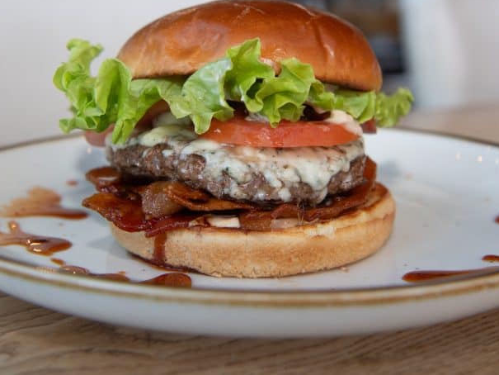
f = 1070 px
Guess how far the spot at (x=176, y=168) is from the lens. 41.3 cm
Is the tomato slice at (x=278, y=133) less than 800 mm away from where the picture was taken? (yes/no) yes
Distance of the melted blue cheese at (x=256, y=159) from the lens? 40.1 cm
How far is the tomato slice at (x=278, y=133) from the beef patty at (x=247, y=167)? 1.7 cm
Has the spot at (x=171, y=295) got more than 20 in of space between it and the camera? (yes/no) no
